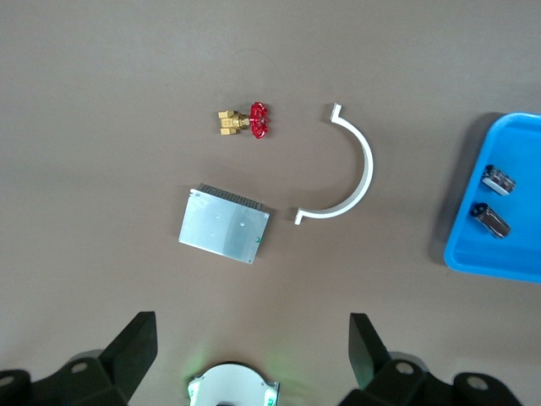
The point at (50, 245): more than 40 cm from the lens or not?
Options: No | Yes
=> Yes
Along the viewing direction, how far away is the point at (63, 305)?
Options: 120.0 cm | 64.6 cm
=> 64.6 cm
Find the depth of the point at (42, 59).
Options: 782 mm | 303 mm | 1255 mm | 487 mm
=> 487 mm
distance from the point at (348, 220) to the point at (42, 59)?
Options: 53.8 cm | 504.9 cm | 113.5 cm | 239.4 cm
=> 53.8 cm
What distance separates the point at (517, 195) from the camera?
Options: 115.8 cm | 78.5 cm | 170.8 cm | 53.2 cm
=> 53.2 cm
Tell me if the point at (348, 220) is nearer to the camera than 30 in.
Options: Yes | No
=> Yes
